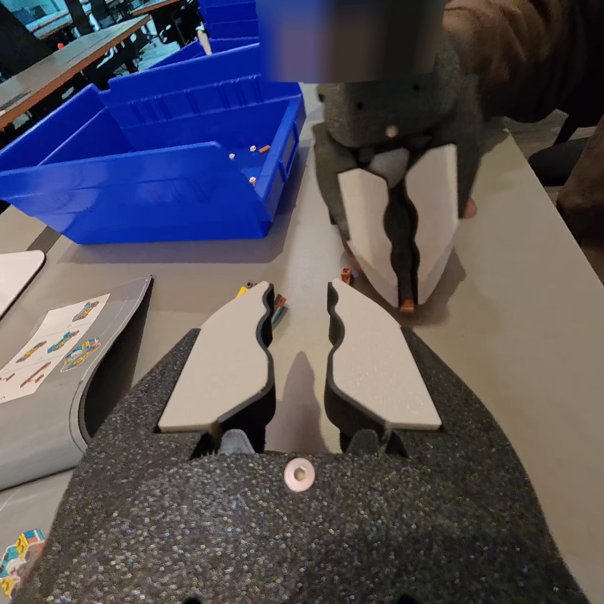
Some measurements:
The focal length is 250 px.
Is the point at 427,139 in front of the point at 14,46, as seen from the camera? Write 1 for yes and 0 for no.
1
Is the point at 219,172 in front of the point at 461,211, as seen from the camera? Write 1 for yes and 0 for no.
0
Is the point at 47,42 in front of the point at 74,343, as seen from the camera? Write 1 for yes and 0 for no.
0
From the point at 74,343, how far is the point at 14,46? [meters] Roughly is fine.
3.25 m
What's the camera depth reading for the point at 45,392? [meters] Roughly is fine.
0.18 m
